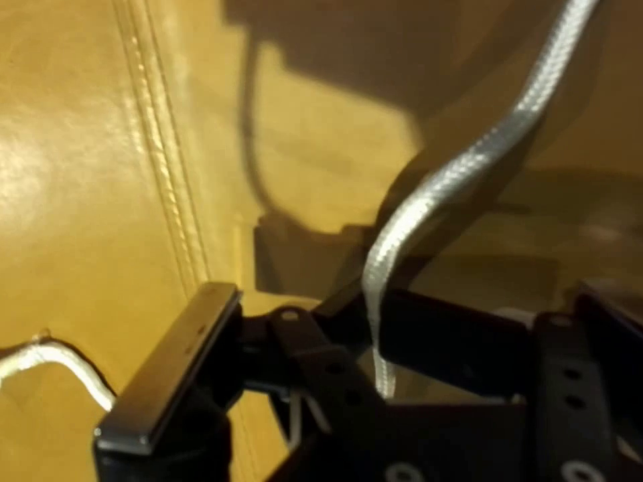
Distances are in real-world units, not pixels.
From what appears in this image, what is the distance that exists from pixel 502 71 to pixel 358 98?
0.042 meters

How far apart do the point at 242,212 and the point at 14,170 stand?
0.096m

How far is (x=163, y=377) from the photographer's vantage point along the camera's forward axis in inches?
3.90

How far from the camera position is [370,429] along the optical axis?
81 mm

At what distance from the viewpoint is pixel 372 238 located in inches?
6.79

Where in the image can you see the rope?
(462, 167)

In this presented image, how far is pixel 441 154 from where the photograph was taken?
158 millimetres

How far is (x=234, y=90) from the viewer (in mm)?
165

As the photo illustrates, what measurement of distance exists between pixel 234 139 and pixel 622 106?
118mm

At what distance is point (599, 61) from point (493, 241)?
2.44 inches

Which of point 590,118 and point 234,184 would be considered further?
point 234,184

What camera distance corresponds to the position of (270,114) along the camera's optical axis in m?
0.164

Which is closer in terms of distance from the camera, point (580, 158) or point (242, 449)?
point (580, 158)

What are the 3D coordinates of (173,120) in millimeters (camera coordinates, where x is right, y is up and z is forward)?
(-52, 43, 171)

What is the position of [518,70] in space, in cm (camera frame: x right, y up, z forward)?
(5.7, 5.0, 14.8)

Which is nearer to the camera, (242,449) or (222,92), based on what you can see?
(222,92)

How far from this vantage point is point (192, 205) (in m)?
0.178

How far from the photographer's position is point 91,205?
0.187 metres
